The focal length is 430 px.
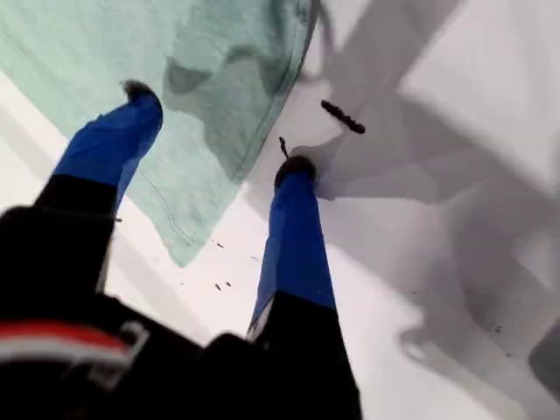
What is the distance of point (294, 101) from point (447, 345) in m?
0.108

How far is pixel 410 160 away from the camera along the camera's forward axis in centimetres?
13.7

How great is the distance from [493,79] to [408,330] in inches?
4.00

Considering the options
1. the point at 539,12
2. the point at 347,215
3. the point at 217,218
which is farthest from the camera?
the point at 217,218

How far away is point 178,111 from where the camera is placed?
0.188 meters

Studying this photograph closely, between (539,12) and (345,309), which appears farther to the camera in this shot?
(345,309)

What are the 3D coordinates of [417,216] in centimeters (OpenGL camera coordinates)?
(4.7, -0.2, -14.5)

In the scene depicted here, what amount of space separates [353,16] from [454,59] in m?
0.031

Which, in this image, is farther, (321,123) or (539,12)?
(321,123)

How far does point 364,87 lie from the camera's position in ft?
0.440

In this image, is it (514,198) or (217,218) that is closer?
(514,198)

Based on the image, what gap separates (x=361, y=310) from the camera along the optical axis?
0.182 metres

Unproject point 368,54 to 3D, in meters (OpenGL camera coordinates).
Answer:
(0.027, 0.046, -0.129)

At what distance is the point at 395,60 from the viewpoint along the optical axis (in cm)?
12.5

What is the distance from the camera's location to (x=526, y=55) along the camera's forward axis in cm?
10.6

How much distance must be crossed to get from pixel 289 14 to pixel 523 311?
0.394ft

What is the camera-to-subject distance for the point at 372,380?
0.201 metres

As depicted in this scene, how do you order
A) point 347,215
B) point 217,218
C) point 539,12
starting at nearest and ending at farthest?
point 539,12 → point 347,215 → point 217,218

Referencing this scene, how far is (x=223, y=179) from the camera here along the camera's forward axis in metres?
0.193

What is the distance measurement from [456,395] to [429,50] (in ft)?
0.441

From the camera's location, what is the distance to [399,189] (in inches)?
5.66

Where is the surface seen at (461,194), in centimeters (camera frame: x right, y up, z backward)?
(5.6, 0.5, -13.2)
